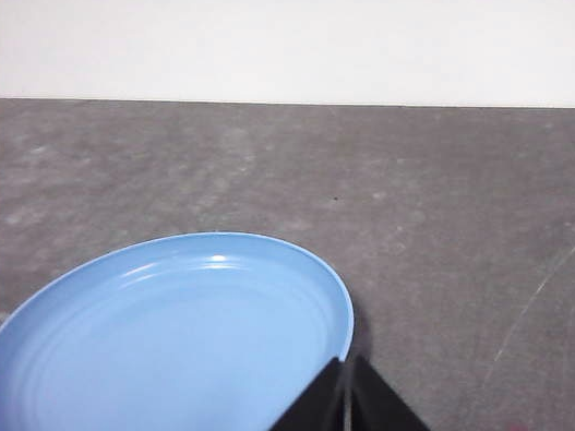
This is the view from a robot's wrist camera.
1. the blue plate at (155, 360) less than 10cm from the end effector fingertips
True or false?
False
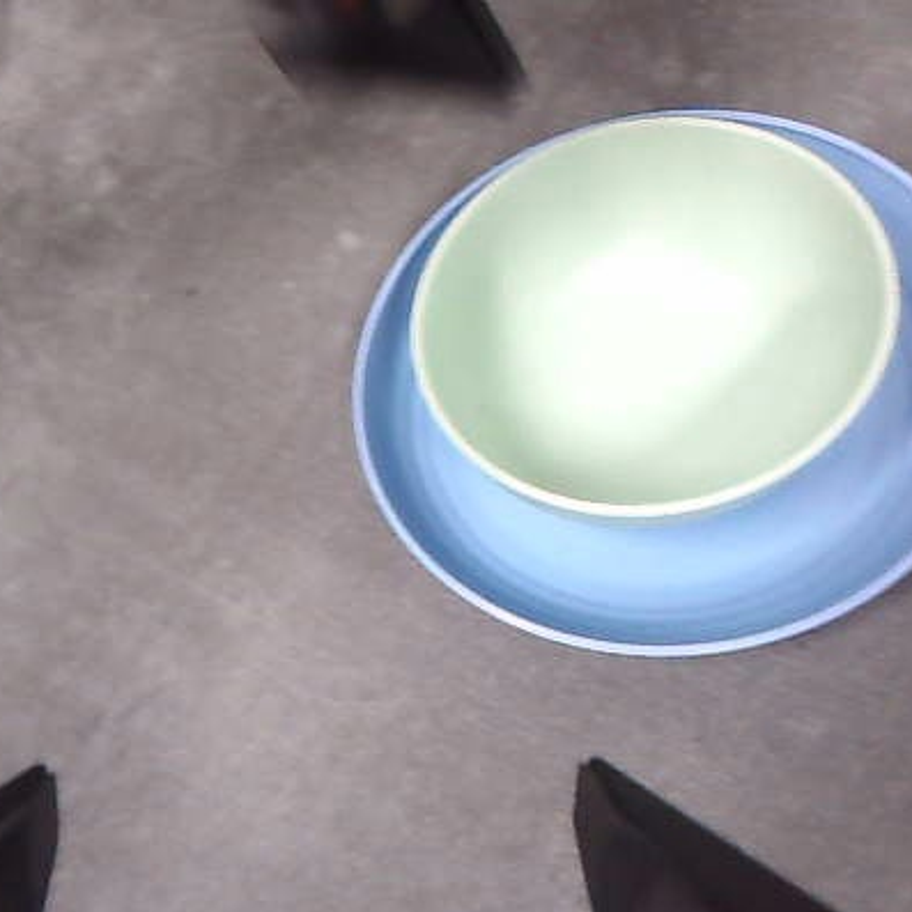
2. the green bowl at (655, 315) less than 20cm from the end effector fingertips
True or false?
False
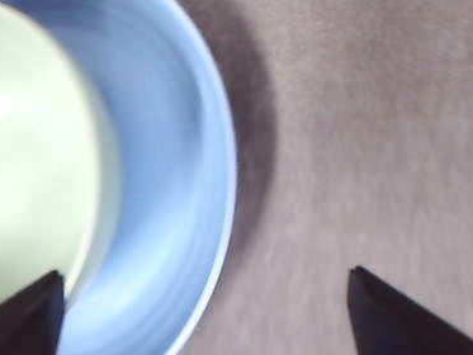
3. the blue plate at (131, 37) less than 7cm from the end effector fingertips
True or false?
False
